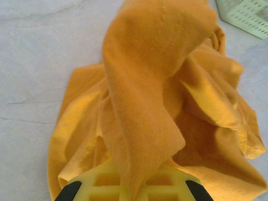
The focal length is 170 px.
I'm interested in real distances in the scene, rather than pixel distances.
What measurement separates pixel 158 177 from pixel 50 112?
156 mm

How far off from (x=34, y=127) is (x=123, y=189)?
0.151m

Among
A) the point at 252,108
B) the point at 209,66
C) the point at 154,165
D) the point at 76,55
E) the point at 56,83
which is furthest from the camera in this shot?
the point at 252,108

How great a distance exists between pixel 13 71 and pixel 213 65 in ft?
0.696

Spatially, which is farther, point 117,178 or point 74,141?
point 74,141

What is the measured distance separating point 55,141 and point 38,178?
0.132 feet

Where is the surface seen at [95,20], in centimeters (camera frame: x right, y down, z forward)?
(-5.6, -12.5, 25.2)

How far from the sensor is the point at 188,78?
137mm

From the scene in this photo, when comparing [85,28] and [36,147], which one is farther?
[85,28]

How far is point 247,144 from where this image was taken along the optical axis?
0.265m

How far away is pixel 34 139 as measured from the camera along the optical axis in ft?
0.555

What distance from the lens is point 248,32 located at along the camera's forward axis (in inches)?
18.38

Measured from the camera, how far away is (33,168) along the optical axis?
161 mm

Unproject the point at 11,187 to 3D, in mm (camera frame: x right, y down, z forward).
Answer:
(-111, 80, 150)

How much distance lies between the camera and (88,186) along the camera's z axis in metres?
0.061

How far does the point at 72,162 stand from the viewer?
0.140 meters

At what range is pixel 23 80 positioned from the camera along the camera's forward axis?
183 mm
